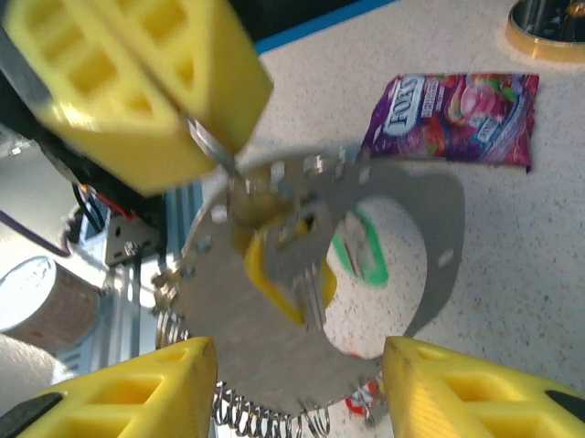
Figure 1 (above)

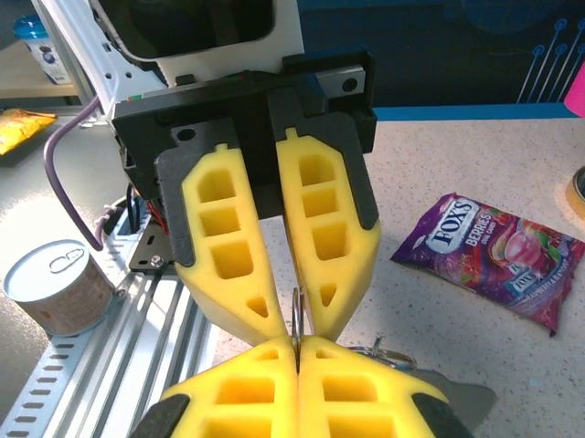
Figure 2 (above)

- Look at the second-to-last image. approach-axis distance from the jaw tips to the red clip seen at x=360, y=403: 9.9 centimeters.
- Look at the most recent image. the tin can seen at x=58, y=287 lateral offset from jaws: Left by 21.1 centimeters.
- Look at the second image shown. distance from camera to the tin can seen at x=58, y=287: 31.4 centimeters.
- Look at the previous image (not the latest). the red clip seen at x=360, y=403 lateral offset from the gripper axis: Right by 4.5 centimeters.
